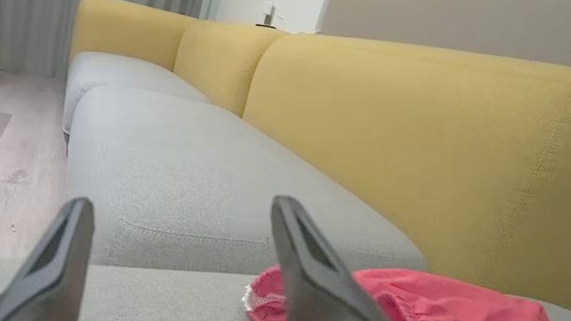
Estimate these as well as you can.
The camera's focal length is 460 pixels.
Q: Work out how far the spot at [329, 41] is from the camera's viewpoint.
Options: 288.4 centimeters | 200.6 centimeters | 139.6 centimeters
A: 139.6 centimeters
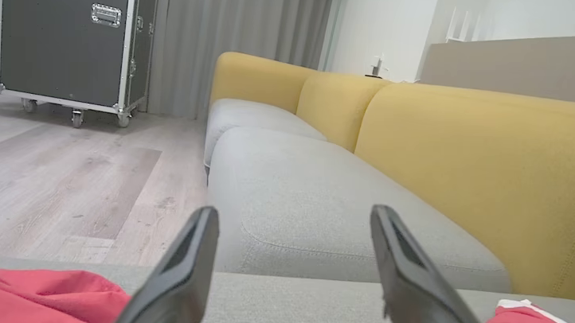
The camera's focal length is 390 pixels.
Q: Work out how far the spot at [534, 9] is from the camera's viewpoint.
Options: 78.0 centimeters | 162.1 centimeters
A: 162.1 centimeters
